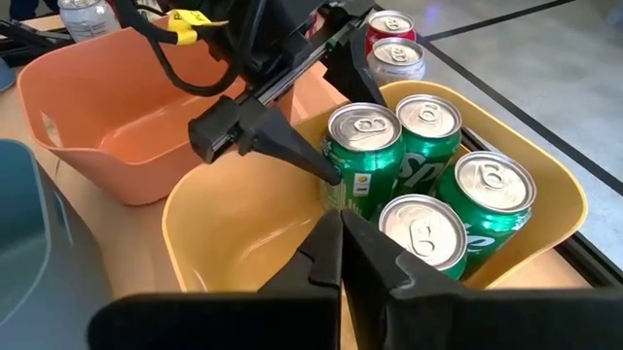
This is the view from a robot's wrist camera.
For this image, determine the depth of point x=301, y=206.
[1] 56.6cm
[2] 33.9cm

[2] 33.9cm

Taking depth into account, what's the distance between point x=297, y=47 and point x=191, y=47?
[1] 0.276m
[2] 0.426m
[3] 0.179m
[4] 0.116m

[1] 0.276m

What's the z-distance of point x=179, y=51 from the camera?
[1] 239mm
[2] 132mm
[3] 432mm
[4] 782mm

[3] 432mm

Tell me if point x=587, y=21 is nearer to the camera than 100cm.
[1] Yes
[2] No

[2] No

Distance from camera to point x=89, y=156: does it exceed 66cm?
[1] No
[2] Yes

[1] No

